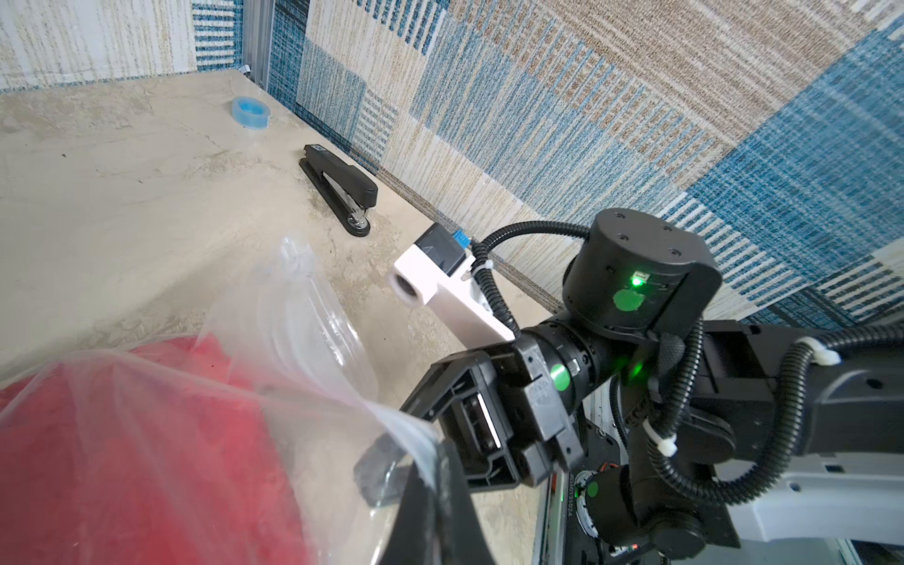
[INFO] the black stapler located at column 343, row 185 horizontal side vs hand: left
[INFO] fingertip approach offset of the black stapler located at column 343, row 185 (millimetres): 383
